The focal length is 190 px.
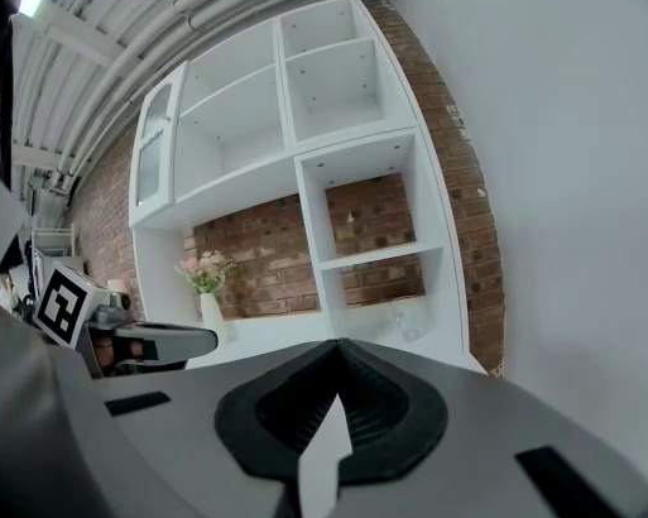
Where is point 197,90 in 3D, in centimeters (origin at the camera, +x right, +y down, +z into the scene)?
(-54.3, -68.5, 54.7)

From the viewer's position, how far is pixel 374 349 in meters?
0.096

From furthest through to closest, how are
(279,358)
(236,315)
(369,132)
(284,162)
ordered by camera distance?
1. (236,315)
2. (284,162)
3. (369,132)
4. (279,358)

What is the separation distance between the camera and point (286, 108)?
39.0 cm

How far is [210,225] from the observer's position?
0.842m

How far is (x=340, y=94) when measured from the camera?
0.543m

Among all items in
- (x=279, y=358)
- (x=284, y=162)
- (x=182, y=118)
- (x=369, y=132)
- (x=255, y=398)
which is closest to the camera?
(x=255, y=398)

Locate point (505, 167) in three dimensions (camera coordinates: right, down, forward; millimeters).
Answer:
(574, -284, 412)

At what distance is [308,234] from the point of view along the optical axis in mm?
399

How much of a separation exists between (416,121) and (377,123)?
0.284ft

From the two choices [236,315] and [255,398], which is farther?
[236,315]

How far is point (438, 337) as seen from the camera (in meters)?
0.464

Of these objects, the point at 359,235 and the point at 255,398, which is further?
the point at 359,235

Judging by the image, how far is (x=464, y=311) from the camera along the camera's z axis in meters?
0.334

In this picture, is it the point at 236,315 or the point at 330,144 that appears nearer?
the point at 330,144

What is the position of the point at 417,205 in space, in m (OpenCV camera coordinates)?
(0.249, -0.142, 0.460)

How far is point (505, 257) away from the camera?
20.51 inches

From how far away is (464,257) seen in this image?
0.594 m

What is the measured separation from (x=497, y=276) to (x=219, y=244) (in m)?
1.183

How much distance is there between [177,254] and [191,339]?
0.808 metres

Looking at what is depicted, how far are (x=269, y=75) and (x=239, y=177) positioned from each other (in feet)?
1.130

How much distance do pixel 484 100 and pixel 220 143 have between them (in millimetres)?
1030

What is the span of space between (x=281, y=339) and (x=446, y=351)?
545 millimetres
